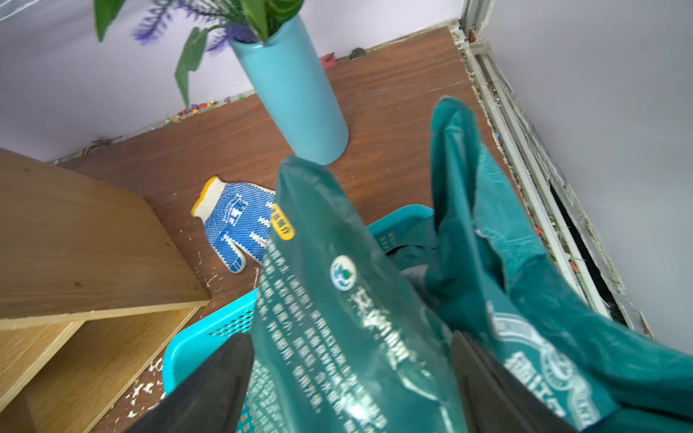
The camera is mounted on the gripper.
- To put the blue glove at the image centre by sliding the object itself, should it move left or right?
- right
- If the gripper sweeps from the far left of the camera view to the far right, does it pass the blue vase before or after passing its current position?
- before
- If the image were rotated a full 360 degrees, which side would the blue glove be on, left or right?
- left
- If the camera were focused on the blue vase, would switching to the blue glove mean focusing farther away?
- yes
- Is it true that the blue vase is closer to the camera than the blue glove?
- yes
